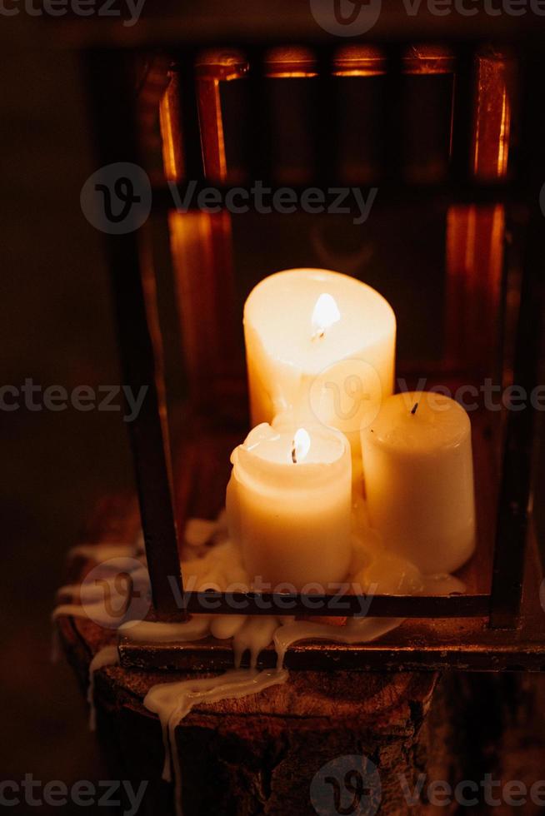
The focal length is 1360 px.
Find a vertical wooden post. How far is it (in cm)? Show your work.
Location: (137, 334)
Edges: (107, 51), (166, 613)
Apparent span = sqrt((166 - 107)^2 + (613 - 51)^2) = 565 px
Actual span ≈ 24.8 cm
Depth = focal length * actual span / apparent span = 1360 * 24.8 / 565 = 59.7 cm
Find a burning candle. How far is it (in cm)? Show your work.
Location: (319, 349)
Edges: (279, 272), (359, 450)
Apparent span = sqrt((359 - 279)^2 + (450 - 272)^2) = 195 px
Actual span ≈ 9.9 cm
Depth = focal length * actual span / apparent span = 1360 * 9.9 / 195 = 69.0 cm
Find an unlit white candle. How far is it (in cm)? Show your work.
Location: (422, 480)
Edges: (410, 393), (433, 571)
Apparent span = sqrt((433 - 410)^2 + (571 - 393)^2) = 179 px
Actual span ≈ 8.9 cm
Depth = focal length * actual span / apparent span = 1360 * 8.9 / 179 = 67.6 cm
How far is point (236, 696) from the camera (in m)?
0.672
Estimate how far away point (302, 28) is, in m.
0.529
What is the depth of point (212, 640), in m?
0.673
